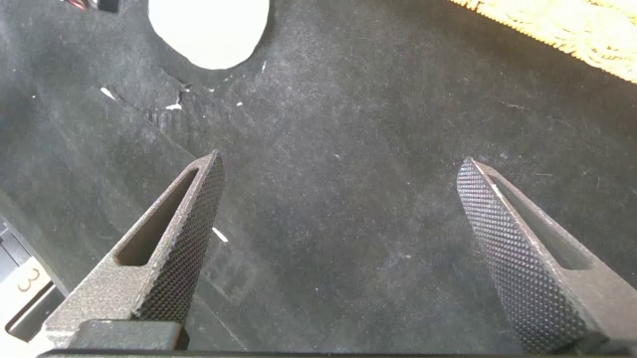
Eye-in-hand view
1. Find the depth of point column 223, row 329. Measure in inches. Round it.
12 inches.
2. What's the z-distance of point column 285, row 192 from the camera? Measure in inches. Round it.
11 inches.
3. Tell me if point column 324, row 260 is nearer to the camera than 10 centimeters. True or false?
False.
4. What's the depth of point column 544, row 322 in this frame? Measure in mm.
75 millimeters.
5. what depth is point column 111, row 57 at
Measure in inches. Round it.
14 inches.
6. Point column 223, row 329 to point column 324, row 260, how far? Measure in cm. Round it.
12 centimeters.
